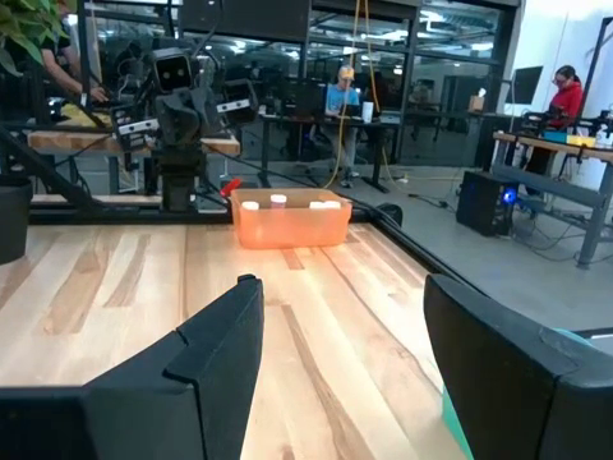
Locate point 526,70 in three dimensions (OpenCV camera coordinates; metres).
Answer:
(1.955, -1.410, 3.628)

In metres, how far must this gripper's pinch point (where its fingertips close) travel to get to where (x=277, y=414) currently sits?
0.258

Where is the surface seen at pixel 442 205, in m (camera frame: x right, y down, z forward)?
(1.370, -0.251, 4.175)

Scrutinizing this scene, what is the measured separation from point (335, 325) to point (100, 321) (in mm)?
244

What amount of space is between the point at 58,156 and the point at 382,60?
4.082m

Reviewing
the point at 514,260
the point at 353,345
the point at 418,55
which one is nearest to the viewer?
the point at 353,345

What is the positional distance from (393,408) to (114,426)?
343 millimetres

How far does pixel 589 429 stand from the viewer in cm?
5.2

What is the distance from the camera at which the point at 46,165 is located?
0.657m

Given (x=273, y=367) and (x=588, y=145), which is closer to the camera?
(x=273, y=367)

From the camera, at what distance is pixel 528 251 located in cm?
313.6

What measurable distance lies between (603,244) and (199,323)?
384.8 cm

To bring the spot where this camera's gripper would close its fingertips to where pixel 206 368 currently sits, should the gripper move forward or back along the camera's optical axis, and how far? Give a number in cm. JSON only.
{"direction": "back", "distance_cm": 4.4}

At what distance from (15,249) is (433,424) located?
540 millimetres

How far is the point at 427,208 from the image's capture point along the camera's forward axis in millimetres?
4054

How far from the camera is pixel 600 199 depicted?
2.834 metres

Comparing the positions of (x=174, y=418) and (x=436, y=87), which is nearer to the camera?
(x=174, y=418)

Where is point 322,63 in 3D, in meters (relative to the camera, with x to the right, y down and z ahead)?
(0.183, -1.876, 4.680)

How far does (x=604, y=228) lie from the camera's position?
3.138 m

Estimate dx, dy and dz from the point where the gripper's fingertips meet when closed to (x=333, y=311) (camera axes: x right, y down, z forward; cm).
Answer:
(1.9, 7.7, 38.0)

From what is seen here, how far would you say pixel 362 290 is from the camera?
0.541m

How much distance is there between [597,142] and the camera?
3064 mm

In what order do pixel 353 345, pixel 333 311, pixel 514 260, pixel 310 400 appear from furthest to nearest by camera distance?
pixel 514 260, pixel 333 311, pixel 353 345, pixel 310 400

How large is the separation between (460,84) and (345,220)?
16.395ft

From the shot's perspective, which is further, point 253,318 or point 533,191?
point 533,191

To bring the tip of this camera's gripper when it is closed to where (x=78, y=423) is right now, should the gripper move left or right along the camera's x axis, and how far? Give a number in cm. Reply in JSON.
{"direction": "left", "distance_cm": 3.2}

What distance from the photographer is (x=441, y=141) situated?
5.176m
